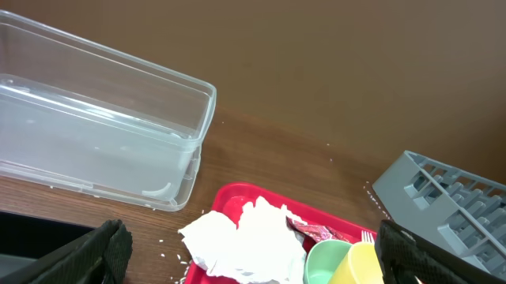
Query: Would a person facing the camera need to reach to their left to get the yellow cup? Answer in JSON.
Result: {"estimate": "yes"}
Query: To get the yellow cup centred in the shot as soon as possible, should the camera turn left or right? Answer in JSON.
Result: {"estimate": "right"}
